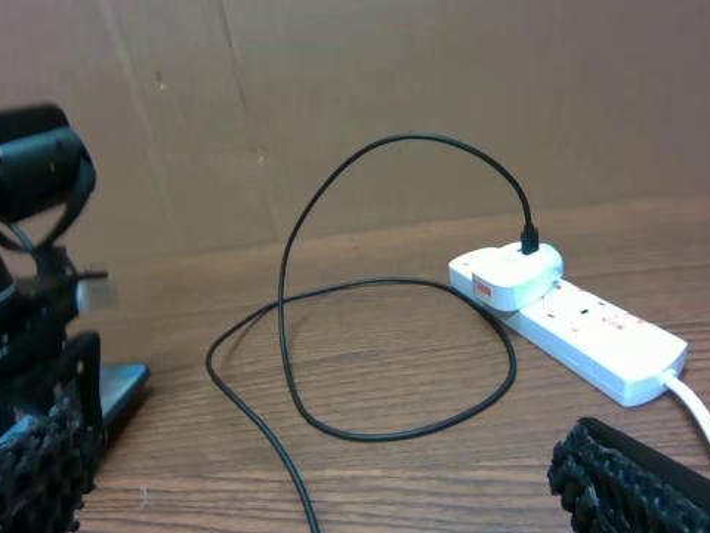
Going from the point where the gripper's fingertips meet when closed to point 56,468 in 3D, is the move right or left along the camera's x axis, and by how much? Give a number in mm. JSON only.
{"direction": "left", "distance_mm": 47}

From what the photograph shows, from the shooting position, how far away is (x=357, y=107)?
0.566m

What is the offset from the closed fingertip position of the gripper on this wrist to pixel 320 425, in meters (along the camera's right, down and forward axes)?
(-0.021, 0.078, 0.245)

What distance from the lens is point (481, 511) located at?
0.268 metres

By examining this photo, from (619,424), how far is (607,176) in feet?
1.209

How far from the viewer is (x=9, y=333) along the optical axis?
0.939 ft

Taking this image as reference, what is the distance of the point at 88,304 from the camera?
1.168 feet

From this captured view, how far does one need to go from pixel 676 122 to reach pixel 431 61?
283 millimetres

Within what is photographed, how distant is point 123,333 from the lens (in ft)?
1.653

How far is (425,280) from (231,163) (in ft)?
0.976

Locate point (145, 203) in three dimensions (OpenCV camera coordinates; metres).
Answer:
(-0.287, -0.086, 0.645)

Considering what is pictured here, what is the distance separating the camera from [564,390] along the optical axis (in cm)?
33.6

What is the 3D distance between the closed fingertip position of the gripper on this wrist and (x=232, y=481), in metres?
0.253

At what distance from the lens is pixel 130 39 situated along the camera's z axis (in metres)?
0.551

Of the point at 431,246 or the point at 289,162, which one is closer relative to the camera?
the point at 431,246

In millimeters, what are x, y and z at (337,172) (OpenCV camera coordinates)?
(-20, -108, 553)

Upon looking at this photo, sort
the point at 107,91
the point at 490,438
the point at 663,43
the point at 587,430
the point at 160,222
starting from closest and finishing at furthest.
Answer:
the point at 587,430 → the point at 490,438 → the point at 663,43 → the point at 107,91 → the point at 160,222

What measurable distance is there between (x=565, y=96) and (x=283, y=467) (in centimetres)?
48.5

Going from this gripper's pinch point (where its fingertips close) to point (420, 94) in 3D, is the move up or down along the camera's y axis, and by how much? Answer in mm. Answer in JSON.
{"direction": "up", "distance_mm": 233}

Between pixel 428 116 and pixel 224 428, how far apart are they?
0.406m

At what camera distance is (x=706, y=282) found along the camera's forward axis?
0.416 metres

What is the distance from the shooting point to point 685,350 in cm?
31.7

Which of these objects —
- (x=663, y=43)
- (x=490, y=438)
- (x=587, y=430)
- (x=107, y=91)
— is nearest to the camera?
(x=587, y=430)

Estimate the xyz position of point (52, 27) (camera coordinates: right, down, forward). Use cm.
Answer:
(-36.0, -28.4, 55.0)

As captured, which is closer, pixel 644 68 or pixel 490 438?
pixel 490 438

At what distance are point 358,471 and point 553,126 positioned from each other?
44.7cm

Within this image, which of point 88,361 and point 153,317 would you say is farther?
point 153,317
